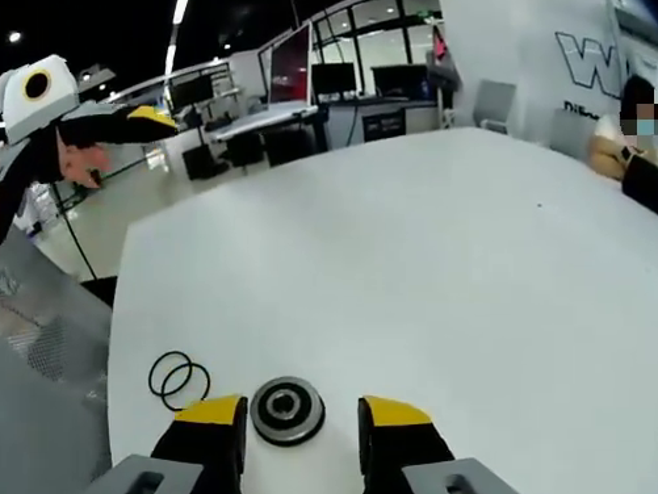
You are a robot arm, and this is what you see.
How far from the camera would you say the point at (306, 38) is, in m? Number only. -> 0.533
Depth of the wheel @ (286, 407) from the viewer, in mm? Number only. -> 135
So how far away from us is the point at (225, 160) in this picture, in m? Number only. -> 3.441
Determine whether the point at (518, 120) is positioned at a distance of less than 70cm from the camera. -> No
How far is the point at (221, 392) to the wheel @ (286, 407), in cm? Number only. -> 6.0
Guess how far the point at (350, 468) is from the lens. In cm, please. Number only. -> 11.7
